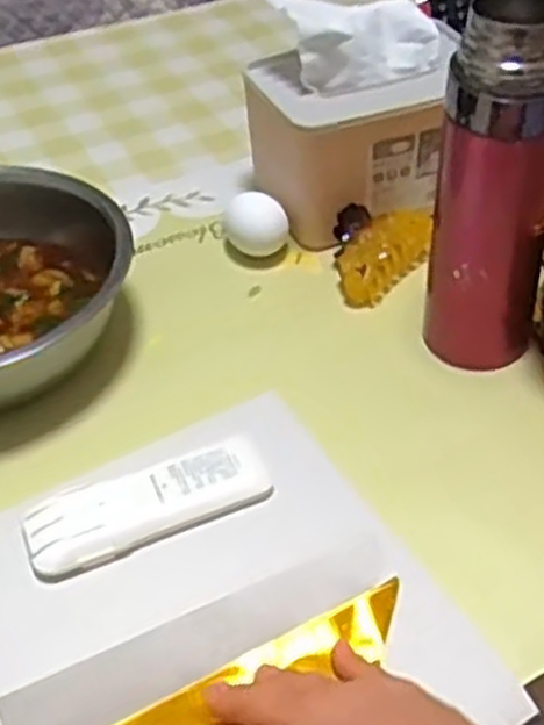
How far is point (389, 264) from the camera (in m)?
0.61
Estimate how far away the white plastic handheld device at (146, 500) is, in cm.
47.5
